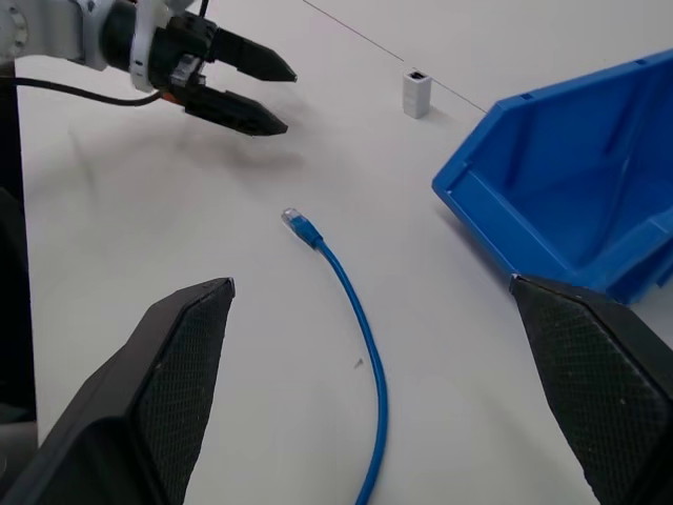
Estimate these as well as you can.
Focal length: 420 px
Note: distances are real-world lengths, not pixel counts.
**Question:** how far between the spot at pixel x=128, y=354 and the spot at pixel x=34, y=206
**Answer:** 36.1 centimeters

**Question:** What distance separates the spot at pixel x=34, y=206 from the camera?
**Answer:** 34.6 centimeters

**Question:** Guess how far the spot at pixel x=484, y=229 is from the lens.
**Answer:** 23.1 centimeters

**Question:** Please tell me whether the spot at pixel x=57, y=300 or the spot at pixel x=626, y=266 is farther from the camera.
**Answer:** The spot at pixel x=57, y=300

